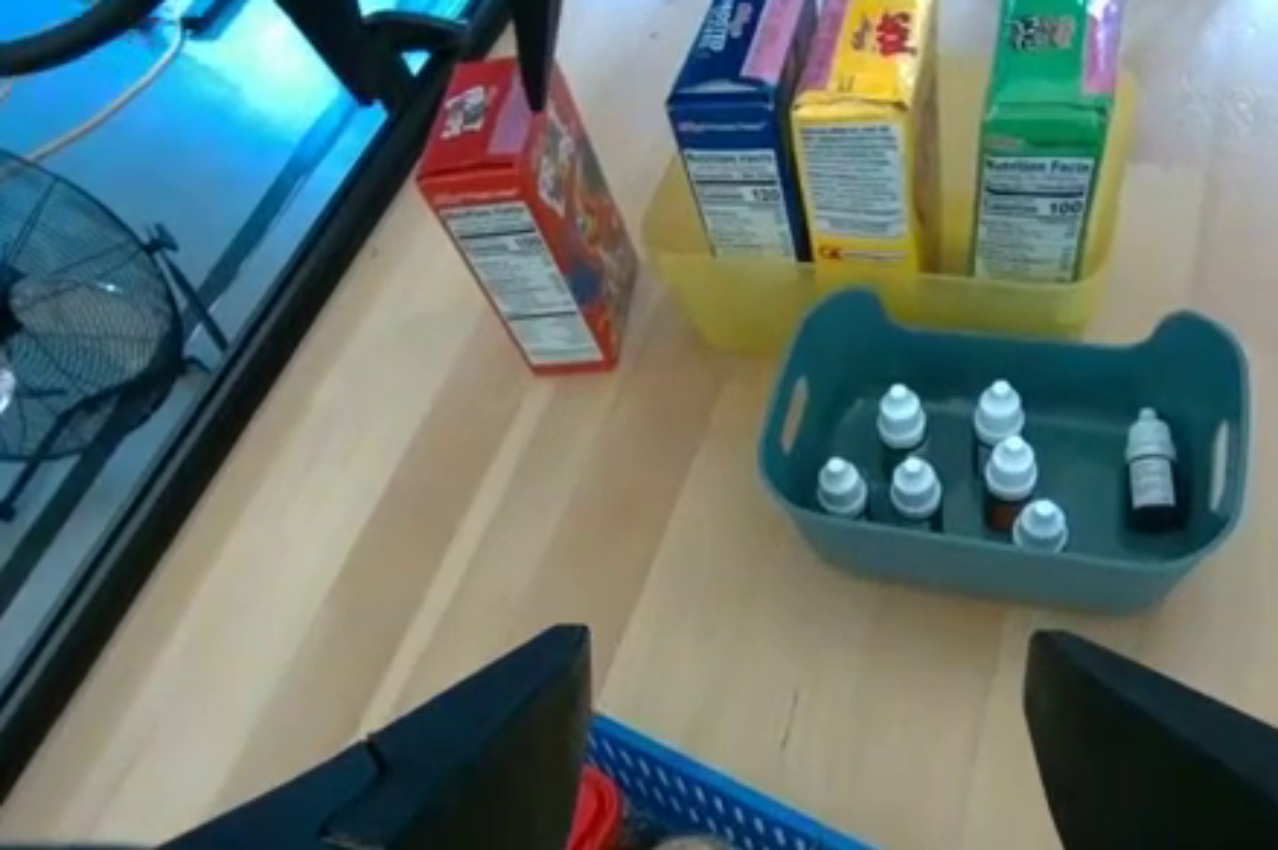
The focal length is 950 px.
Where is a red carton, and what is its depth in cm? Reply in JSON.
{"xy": [513, 184], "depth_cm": 35.1}
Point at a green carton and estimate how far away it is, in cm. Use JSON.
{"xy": [1064, 16], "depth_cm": 31.3}
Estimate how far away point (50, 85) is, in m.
2.539
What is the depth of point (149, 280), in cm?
149.0
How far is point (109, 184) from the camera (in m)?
2.230
